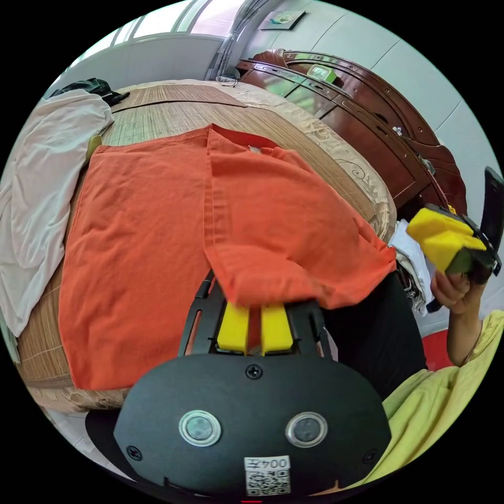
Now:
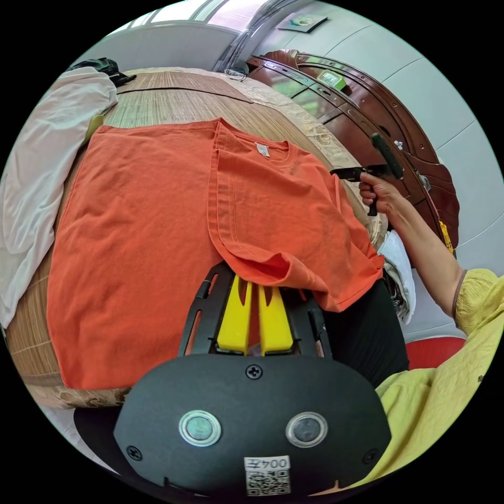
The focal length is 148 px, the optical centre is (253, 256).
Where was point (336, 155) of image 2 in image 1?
[336, 148]
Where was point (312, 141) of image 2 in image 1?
[310, 137]
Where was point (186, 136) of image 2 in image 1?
[181, 147]
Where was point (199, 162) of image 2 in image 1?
[194, 171]
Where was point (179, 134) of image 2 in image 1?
[174, 146]
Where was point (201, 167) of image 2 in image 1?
[196, 175]
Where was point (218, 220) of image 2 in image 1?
[213, 225]
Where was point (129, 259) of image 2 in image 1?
[133, 267]
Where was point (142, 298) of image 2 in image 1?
[145, 302]
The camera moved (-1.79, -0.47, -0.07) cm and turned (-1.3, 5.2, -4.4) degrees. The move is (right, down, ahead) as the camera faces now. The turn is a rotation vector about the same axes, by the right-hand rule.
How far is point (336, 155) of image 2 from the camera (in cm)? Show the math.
Match in image 1: (336, 148)
Lens distortion: too large to triangulate
Estimated depth ≈ 53.5 cm
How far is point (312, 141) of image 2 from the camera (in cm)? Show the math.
Match in image 1: (310, 137)
Lens distortion: too large to triangulate
Estimated depth ≈ 54.9 cm
